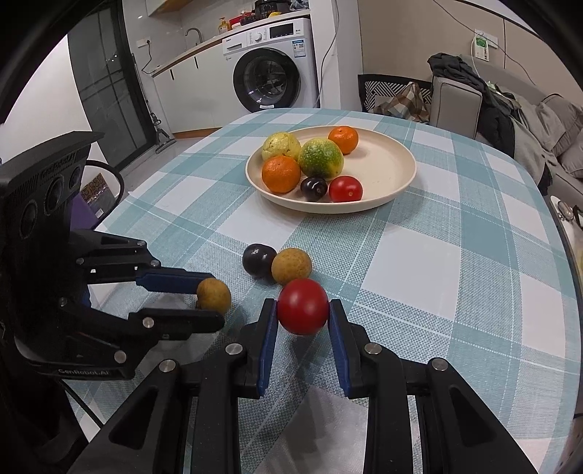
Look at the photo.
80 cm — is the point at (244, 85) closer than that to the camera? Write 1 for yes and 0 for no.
0
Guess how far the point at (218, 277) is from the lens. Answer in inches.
7.0 in.
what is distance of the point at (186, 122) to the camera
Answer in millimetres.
1692 mm, roughly.
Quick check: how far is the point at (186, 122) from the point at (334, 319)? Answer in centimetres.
They're about 234.6 cm apart.
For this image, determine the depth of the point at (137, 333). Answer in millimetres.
Maybe 89 mm.
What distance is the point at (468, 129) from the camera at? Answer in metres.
About 0.626 m.
